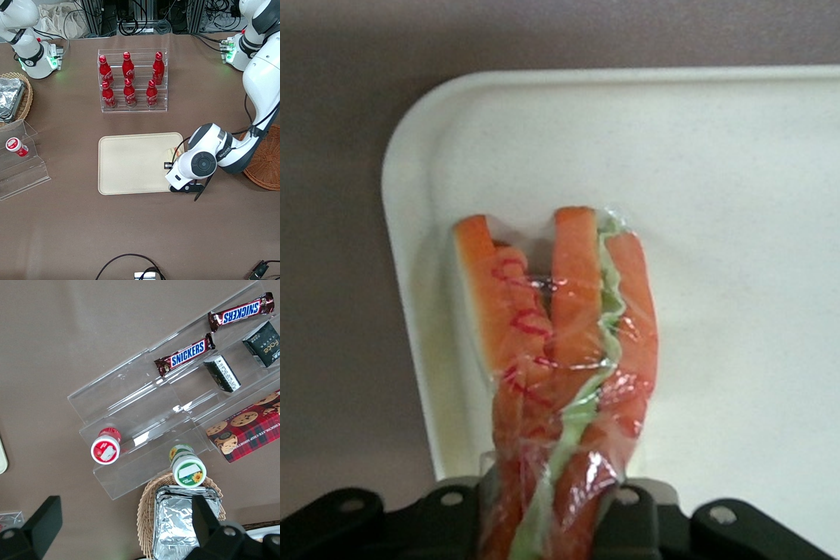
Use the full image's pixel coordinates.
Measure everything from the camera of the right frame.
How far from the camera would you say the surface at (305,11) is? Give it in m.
0.159
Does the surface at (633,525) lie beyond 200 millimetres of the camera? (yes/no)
No
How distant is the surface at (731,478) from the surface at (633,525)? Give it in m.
0.141
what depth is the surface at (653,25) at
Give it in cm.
16.1
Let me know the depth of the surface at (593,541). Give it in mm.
102
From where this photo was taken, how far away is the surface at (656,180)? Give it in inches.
7.0
